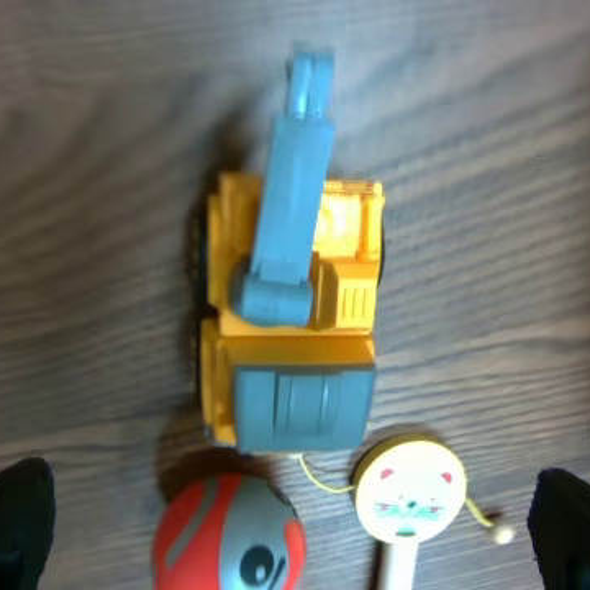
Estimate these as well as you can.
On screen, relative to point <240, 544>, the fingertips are higher.
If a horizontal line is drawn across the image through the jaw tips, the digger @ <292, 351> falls above it.
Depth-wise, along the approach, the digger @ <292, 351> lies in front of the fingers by 6 cm.
